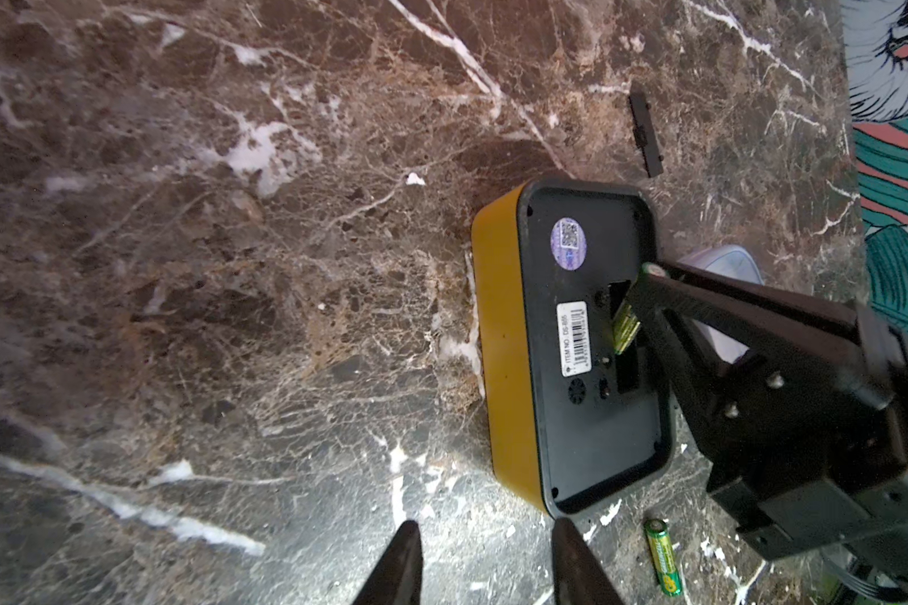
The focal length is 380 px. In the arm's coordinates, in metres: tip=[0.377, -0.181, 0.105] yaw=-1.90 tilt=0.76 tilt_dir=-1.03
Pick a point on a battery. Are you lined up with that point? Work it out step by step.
Battery: at (658, 537)
Spot straight below the gripper: (380, 461)
Error right in the picture ≈ 0.184 m
Error up in the picture ≈ -0.069 m
Picture right, in the arm's axes = (cos(yaw), sin(yaw)) = (cos(-1.90), sin(-1.90)) = (-0.323, -0.946)
Picture up, in the arm's axes = (-sin(yaw), cos(yaw)) = (0.946, -0.323)
Move = error right × picture right + error up × picture up = 0.184 × (-0.323, -0.946) + (-0.069) × (0.946, -0.323) = (-0.125, -0.152) m
Goal = tip + move = (0.377, -0.181) + (-0.125, -0.152) = (0.252, -0.333) m
Distance to move = √((-0.125)² + (-0.152)²) = 0.197 m
Lined up (within 0.02 m)? 0.197 ≥ 0.02, so no
